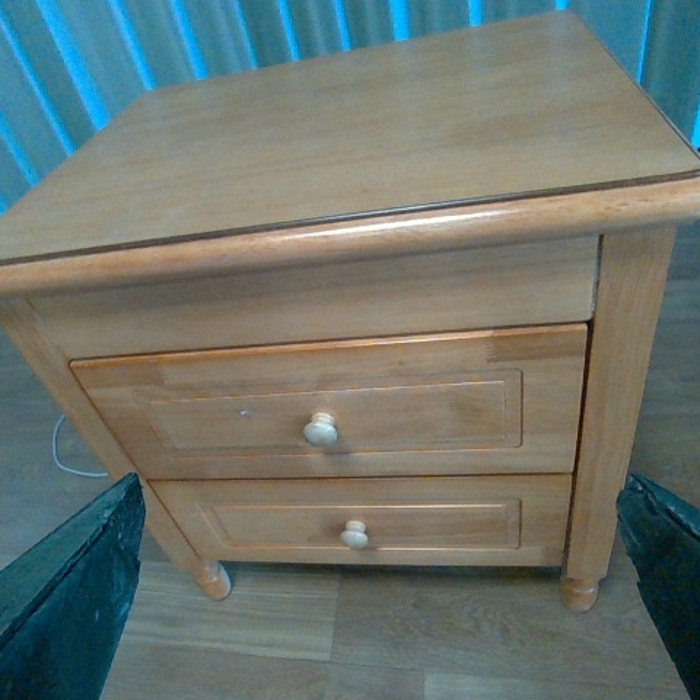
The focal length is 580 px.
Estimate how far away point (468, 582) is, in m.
0.67
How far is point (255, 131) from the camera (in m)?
0.48
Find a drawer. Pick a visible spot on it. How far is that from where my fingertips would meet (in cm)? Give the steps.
Where the fingertips would meet: pixel (367, 487), depth ≈ 10.0 cm
Drawer: pixel (500, 521), depth ≈ 51.0 cm
Ahead = object depth − fingertip depth = 51.0 − 10.0 = 41.0 cm
Right of the fingertips ≈ 15.0 cm
Down from the fingertips ≈ 12.3 cm
Total distance = √(ahead² + right² + down²) = √(41.0² + 15.0² + 12.3²) = 45.4 cm
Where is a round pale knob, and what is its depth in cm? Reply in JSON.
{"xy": [318, 430], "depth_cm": 42.5}
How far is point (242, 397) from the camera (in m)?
0.44
